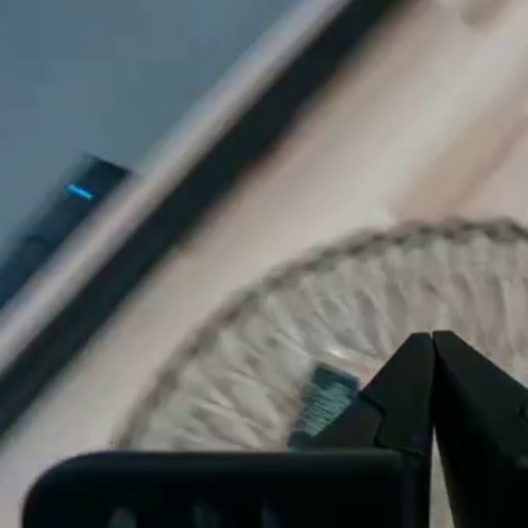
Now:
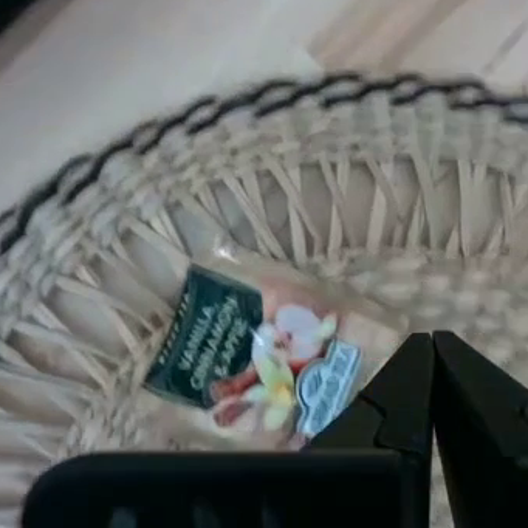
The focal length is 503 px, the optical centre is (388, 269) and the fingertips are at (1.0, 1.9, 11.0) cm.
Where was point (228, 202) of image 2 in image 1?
[336, 315]
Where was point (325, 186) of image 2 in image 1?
[404, 301]
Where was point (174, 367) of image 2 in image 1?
[302, 435]
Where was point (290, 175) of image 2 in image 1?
[378, 295]
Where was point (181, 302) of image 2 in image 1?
[308, 388]
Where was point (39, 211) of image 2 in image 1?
[220, 327]
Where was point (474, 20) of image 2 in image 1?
[506, 177]
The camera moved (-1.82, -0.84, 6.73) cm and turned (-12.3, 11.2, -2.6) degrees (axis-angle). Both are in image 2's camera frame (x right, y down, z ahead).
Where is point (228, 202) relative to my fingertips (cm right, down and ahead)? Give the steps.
Match in image 1: (336, 315)
Lens distortion: small
Corrected for the turn = (336, 315) rotated by (12.3, -11.2, 2.6) degrees = (233, 201)
Parallax in x = 233 − 228 = 5 px, too small to triangulate
Depth ≈ 16.9 cm
Right of the camera = (x − centre x) × depth / focal length = (228 − 388) × 16.9 / 503 = -5.4 cm
Down from the camera = (y − centre y) × depth / focal length = (202 − 269) × 16.9 / 503 = -2.3 cm
From the fingertips = (right, down, depth) − fingertips = (-5.4, -2.3, 16.9) − (1.0, 1.9, 11.0) = (-6.4, -4.2, 5.9) cm
Between the fingers? no
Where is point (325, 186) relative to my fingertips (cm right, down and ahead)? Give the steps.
Match in image 1: (404, 301)
Lens distortion: small
Corrected for the turn = (404, 301) rotated by (12.3, -11.2, 2.6) degrees = (305, 190)
Parallax in x = 305 − 325 = -20 px
Pixels from centre = 305 − 388 = -83 px
Depth = (focal length × move right − pixels from centre × move ahead) / parallax = (503 × (-1.82) − (-83) × 6.73) / (-20) = (-915.46 − (-558.59)) / (-20) = -356.87 / (-20) = 17.8 cm
Right of the camera = (x − centre x) × depth / focal length = (325 − 388) × 17.8 / 503 = -2.2 cm
Down from the camera = (y − centre y) × depth / focal length = (186 − 269) × 17.8 / 503 = -2.9 cm
From the fingertips = (right, down, depth) − fingertips = (-2.2, -2.9, 17.8) − (1.0, 1.9, 11.0) = (-3.2, -4.8, 6.8) cm
Between the fingers? no
